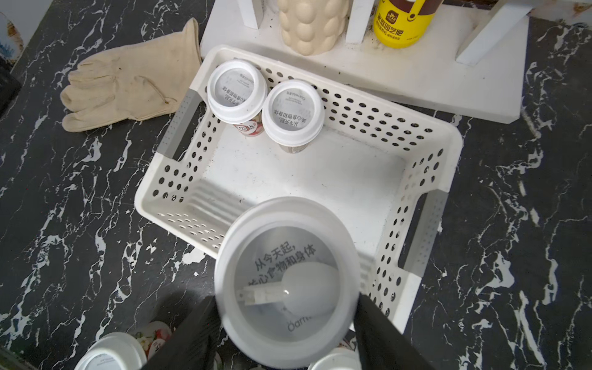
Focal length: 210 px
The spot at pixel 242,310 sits 93 millimetres from the camera.
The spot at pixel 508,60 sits 283 millimetres from the camera.
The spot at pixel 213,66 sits 255 millimetres from the camera.
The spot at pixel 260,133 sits 311 millimetres from the camera.
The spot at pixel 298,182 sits 296 millimetres from the camera.
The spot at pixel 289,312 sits 96 millimetres from the camera.
